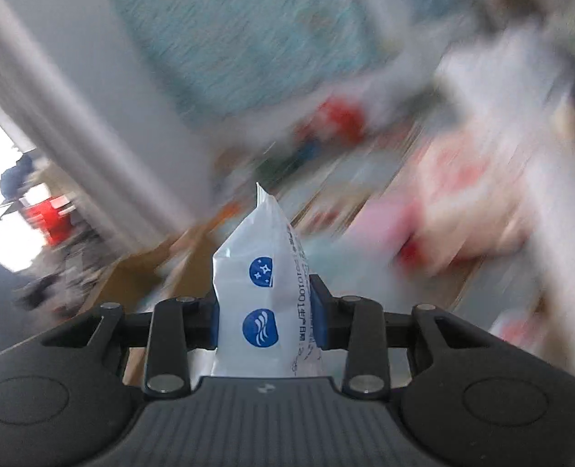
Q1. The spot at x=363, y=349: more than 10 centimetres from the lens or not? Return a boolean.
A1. False

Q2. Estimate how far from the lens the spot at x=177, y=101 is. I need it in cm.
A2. That's 192.9 centimetres.

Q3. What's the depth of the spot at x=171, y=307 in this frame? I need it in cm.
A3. It's about 9.1 centimetres away.

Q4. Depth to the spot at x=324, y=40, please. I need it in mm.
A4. Looks like 1572 millimetres.

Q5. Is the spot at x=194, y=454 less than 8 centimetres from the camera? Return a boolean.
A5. True

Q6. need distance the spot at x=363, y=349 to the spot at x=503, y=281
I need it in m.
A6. Around 0.296 metres, point to point.

